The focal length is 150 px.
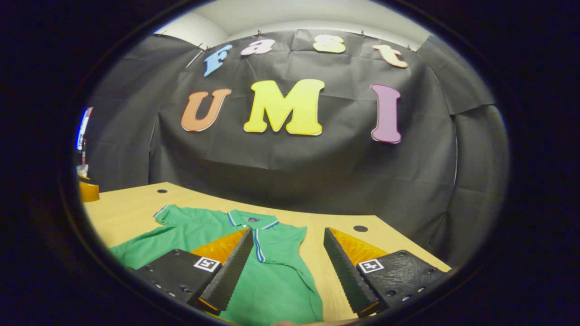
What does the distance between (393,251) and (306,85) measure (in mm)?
812

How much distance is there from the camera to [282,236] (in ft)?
1.174

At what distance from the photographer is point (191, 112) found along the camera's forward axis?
64.4cm

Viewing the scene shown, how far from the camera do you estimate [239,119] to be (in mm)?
618

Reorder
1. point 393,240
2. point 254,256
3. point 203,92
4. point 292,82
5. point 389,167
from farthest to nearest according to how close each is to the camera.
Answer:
point 203,92 → point 292,82 → point 389,167 → point 393,240 → point 254,256

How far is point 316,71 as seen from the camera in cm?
57.5

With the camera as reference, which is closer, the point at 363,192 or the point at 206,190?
the point at 363,192

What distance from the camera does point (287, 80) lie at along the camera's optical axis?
594 mm

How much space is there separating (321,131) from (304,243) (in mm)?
475

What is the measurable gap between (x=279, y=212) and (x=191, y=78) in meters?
1.181

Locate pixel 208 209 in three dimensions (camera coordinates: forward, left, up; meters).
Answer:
(0.448, 0.302, -0.178)

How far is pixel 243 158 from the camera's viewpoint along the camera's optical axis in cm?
61.1

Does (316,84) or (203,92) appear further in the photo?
(203,92)

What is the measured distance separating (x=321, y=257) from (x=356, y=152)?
463 mm

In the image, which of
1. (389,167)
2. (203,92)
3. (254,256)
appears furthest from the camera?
(203,92)

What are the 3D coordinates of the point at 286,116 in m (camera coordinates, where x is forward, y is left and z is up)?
(0.596, 0.020, 0.250)

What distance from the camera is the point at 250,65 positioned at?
0.621m

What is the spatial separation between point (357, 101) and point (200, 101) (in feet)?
2.777

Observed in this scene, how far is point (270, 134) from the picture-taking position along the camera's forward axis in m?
0.605

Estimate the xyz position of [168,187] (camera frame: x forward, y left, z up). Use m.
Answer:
(0.568, 0.666, -0.124)

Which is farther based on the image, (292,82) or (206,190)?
(206,190)

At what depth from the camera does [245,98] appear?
0.622 meters

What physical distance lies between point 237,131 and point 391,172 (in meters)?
0.726
